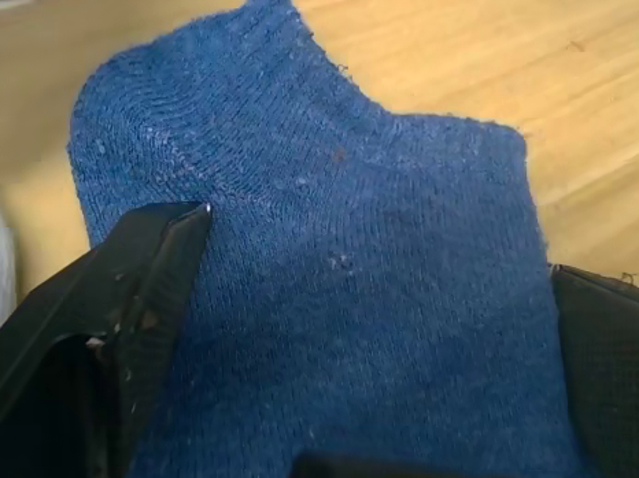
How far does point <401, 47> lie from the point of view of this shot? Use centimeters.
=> around 15.9 cm
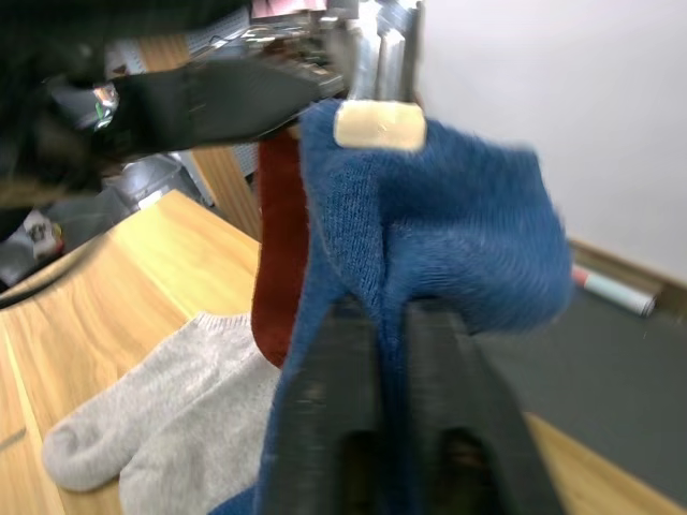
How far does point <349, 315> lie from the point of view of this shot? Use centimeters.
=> around 8.1 cm
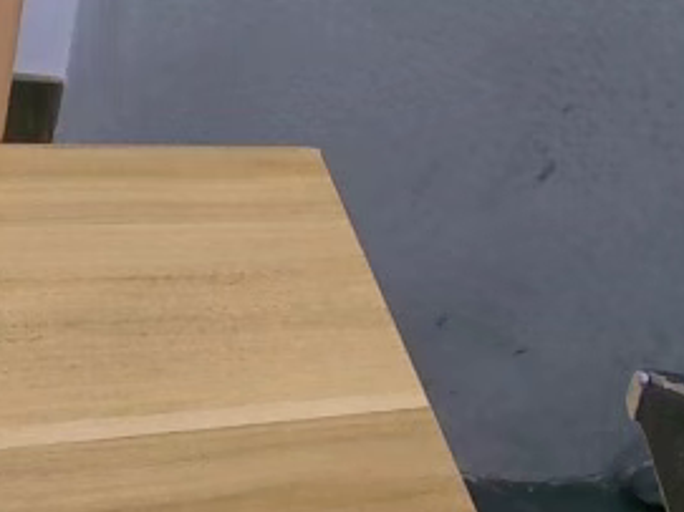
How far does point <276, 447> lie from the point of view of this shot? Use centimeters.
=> around 26.5 cm
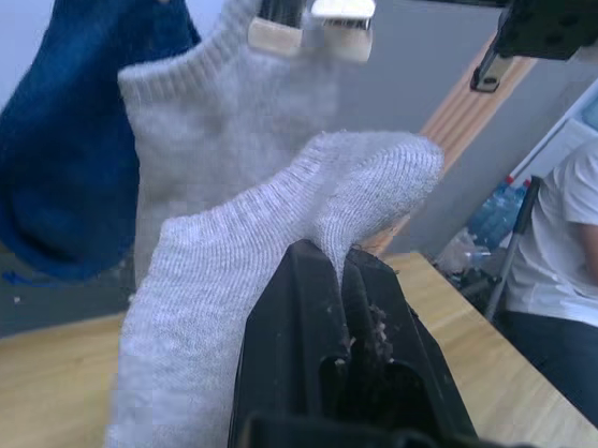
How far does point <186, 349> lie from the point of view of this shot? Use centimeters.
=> around 10.0 cm
